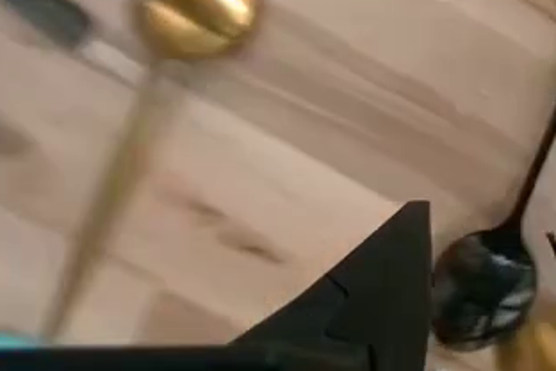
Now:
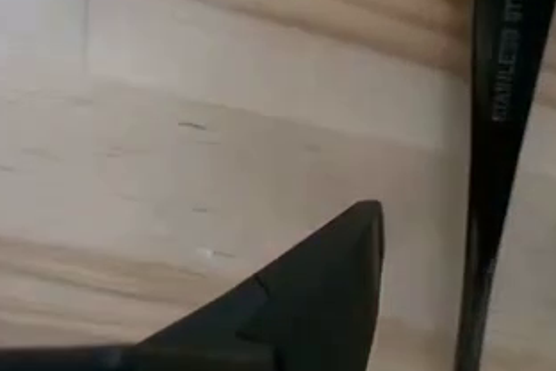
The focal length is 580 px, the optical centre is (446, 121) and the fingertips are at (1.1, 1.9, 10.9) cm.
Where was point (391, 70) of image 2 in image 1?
[546, 24]
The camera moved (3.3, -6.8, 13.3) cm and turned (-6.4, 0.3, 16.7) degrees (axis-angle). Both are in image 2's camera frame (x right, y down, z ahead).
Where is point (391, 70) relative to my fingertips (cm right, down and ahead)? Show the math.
Same point in image 1: (546, 24)
Lens distortion: small
Corrected for the turn = (546, 24) rotated by (6.4, -0.3, -16.7) degrees = (503, -68)
Disparity in y = -68 - 70 = -138 px
Pixels from centre = -68 - 121 = -189 px
Depth = (focal length * move down - pixels from centre * move ahead) / disparity = (580 * (-6.8) - (-189) * 13.3) / (-138) = (-3944 - (-2513.7)) / (-138) = -1430.3 / (-138) = 10.4 cm
Right of the camera = (x - centre x) * depth / focal length = (391 - 446) * 10.4 / 580 = -1.0 cm
Down from the camera = (y - centre y) * depth / focal length = (70 - 121) * 10.4 / 580 = -0.9 cm
From the fingertips = (right, down, depth) - fingertips = (-1.0, -0.9, 10.4) - (1.1, 1.9, 10.9) = (-2.1, -2.8, -0.5) cm
Between the fingers? no
